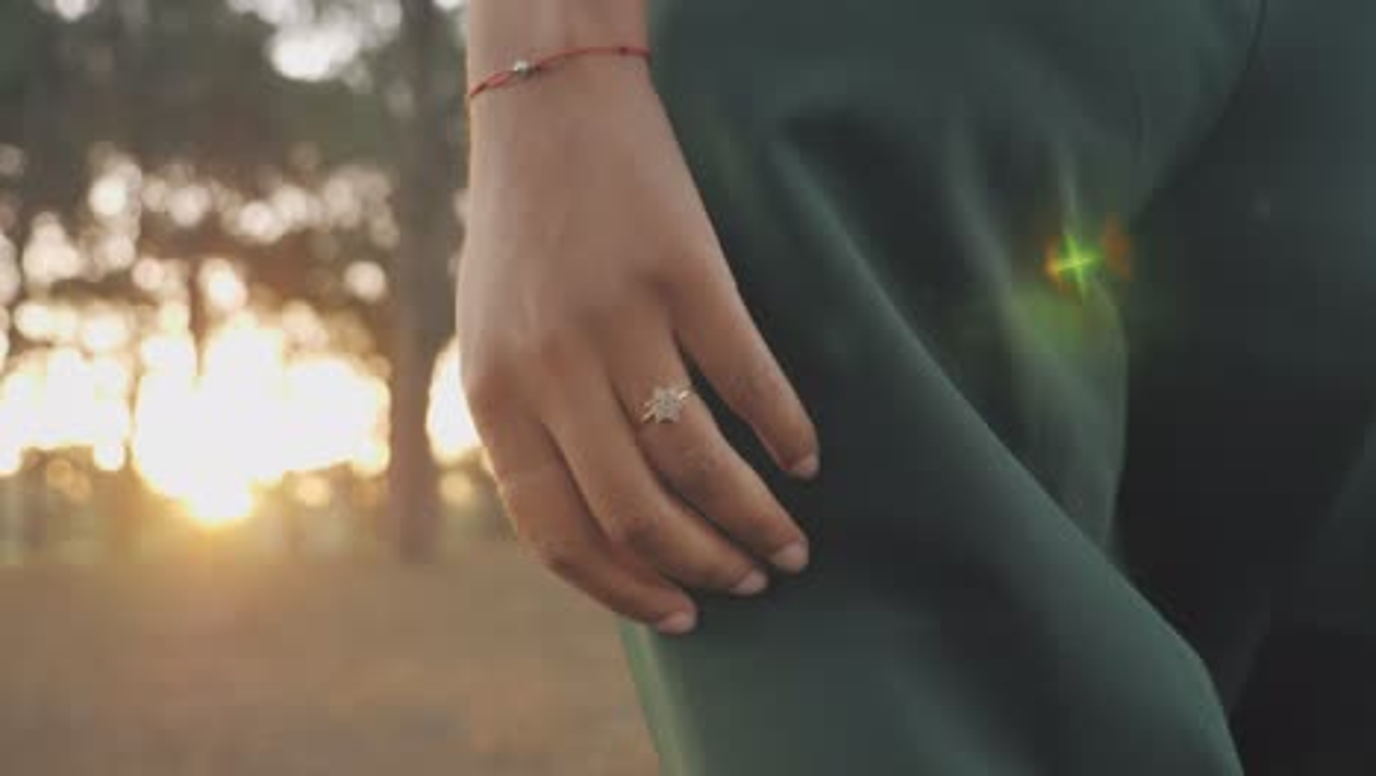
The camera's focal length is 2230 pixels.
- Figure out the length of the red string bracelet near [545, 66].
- 0.054 meters
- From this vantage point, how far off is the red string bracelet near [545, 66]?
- 0.660 meters
